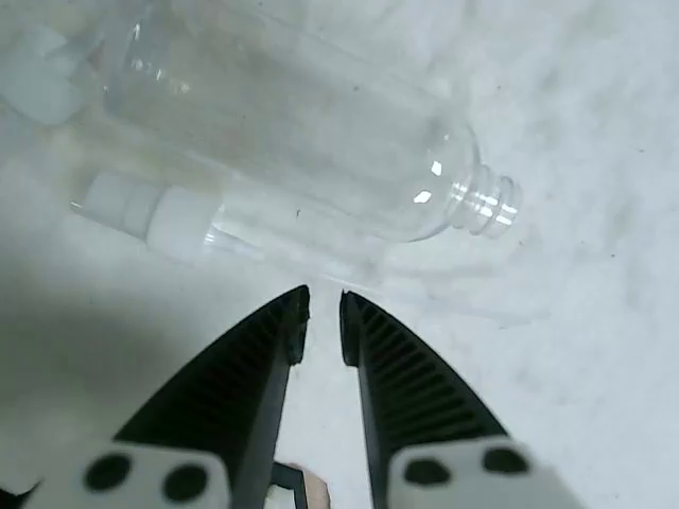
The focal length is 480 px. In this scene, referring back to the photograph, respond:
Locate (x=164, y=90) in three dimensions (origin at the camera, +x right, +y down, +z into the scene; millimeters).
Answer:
(-60, -53, 155)

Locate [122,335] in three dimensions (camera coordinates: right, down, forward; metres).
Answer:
(-0.086, 0.031, 0.181)

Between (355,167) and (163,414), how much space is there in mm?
104

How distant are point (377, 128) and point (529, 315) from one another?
93 mm

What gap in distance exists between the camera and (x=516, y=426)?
0.20 metres

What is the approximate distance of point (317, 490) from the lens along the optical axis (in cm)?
21.0

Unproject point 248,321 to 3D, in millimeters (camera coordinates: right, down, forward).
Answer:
(-26, 17, 122)

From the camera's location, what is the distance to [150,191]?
0.511ft

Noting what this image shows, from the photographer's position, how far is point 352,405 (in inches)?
7.72

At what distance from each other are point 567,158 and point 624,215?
3.2 cm

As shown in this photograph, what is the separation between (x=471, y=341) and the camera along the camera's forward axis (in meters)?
0.19

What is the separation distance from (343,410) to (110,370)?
0.09 metres

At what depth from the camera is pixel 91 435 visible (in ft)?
0.64

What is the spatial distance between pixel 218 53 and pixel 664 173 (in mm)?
159

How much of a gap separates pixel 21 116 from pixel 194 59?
0.06 m

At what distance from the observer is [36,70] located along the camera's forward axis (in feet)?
0.47

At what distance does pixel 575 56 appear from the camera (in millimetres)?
157

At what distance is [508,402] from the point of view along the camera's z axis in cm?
19.8
